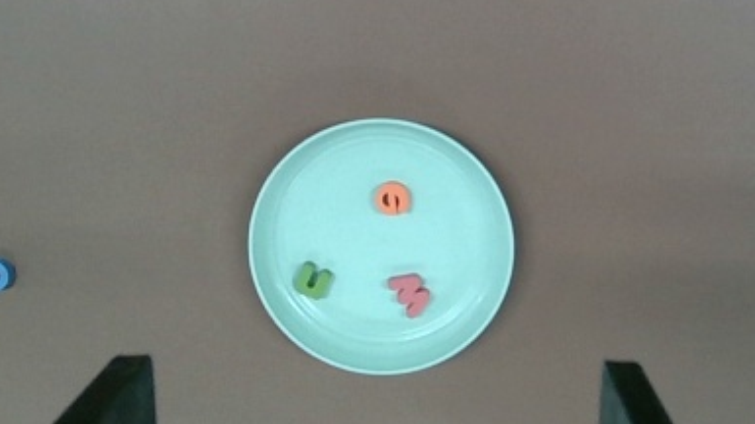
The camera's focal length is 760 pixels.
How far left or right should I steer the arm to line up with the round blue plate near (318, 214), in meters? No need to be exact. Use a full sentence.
For the fingers to line up with the round blue plate near (318, 214), the hand should shift 0.07 meters left.
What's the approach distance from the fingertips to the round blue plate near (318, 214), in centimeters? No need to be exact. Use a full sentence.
The forward distance from the fingertips along the tool axis to the round blue plate near (318, 214) is 41 centimeters.
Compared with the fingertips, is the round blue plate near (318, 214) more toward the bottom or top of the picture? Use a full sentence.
The round blue plate near (318, 214) is closer to the top edge than the fingertips.
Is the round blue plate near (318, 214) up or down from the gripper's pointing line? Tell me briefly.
It's down.
